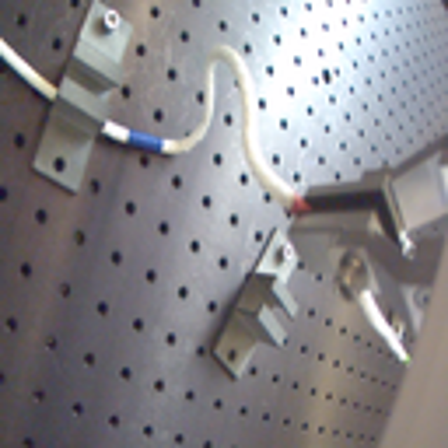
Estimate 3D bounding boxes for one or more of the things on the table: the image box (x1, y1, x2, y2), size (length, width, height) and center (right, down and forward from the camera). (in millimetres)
1. gray metal bracket: [214, 231, 298, 378], [89, 36, 29], [32, 46, 266] mm

